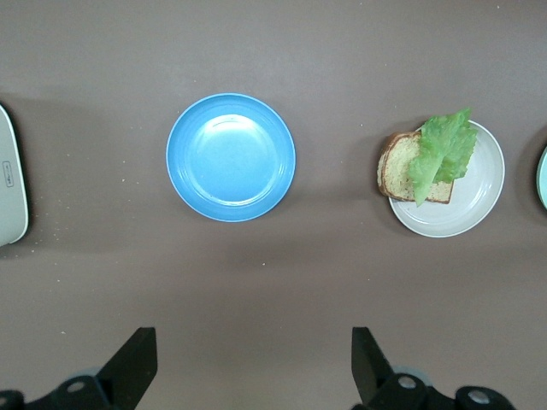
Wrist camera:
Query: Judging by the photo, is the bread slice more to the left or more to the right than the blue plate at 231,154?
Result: right
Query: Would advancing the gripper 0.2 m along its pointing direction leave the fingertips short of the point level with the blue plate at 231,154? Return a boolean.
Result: true
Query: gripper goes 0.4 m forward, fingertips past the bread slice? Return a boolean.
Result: true
